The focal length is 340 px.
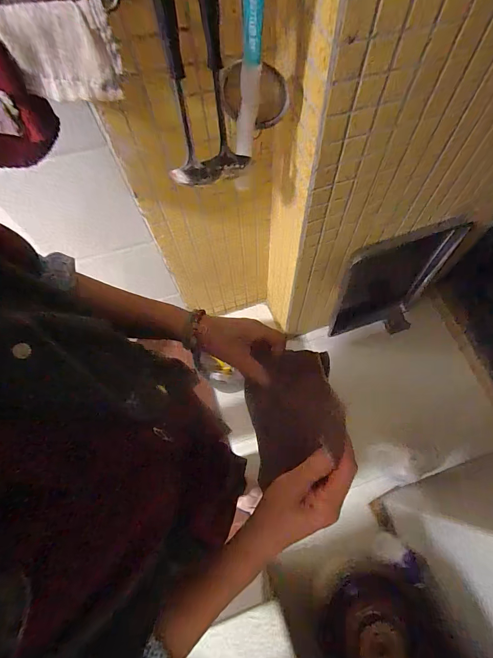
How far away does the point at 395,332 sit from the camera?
4.744 ft

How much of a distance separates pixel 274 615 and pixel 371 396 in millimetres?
1114

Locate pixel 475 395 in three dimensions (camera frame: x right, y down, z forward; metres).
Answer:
(0.882, 0.259, 1.207)

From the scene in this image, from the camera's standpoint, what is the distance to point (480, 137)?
2.366 ft

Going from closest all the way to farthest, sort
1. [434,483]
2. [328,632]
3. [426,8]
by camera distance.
[426,8], [328,632], [434,483]

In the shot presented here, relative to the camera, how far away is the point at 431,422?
127.0 centimetres

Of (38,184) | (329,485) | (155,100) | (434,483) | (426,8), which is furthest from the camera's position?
(434,483)

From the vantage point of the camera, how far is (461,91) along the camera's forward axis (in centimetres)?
58.7

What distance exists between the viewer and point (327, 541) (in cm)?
113.2

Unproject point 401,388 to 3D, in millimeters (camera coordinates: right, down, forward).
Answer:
(681, 261, 1394)

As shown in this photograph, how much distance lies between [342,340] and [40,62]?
132.3cm

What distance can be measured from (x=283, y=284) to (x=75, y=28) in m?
0.707

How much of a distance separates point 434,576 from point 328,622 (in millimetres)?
321

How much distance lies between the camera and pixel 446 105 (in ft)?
1.977

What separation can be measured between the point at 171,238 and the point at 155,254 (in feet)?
0.252

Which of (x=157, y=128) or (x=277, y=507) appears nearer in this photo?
(x=277, y=507)

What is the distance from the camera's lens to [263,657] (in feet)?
1.488

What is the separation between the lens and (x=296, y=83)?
2.062ft

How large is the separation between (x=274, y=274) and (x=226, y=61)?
54.4cm

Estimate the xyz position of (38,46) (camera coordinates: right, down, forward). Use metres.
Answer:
(-0.229, -0.314, 0.408)

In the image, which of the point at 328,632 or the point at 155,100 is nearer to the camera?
the point at 155,100

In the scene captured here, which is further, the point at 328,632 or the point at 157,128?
the point at 328,632

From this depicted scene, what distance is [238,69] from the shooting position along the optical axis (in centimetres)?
53.0
